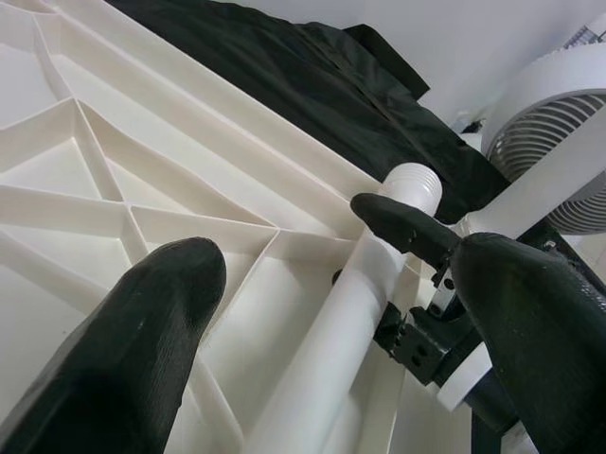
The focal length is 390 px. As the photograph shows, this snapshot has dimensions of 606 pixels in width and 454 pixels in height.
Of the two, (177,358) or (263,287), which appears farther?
(263,287)

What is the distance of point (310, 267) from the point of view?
0.903 ft

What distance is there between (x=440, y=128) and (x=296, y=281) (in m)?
0.415

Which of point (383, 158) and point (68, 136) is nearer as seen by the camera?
point (68, 136)

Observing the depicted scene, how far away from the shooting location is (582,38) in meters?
0.691

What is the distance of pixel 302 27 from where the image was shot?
56.3cm

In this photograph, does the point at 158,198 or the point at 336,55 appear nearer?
the point at 158,198

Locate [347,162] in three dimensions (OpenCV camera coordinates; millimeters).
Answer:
(34, -51, 301)

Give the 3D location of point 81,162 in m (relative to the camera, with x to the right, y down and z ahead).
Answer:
(-0.134, -0.040, 0.231)

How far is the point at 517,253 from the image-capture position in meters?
0.080

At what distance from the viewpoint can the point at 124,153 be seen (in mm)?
243

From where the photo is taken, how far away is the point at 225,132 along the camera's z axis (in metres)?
0.297

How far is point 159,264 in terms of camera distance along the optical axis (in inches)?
3.02

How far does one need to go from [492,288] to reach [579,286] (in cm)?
1.8

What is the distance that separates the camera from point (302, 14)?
1.738ft

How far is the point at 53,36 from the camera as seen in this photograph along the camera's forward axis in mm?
282

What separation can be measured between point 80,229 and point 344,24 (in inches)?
21.13

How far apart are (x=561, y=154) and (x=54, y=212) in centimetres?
36.8

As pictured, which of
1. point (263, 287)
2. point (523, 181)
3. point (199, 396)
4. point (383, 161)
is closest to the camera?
point (199, 396)

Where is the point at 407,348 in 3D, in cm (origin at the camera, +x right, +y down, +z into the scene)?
(5.9, 6.8, 21.4)

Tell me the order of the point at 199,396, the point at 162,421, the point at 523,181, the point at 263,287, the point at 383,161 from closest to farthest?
the point at 162,421 < the point at 199,396 < the point at 263,287 < the point at 523,181 < the point at 383,161

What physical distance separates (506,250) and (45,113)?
0.241m

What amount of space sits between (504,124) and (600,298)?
57.1 cm
